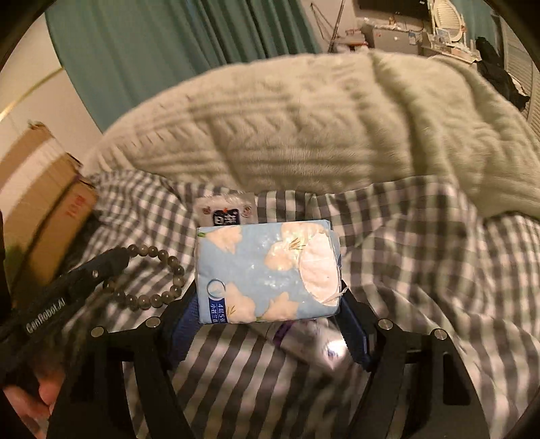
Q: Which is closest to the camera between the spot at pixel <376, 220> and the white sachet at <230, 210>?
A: The spot at pixel <376, 220>.
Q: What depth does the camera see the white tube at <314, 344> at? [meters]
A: 0.127 meters.
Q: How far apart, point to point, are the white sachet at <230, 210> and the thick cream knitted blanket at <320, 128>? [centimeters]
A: 11.3 centimeters.
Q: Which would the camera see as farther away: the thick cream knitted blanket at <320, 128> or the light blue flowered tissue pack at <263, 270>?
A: The thick cream knitted blanket.
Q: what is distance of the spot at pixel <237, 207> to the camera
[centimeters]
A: 19.6 centimeters.
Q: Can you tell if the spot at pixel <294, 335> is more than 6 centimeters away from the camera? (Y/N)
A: Y.
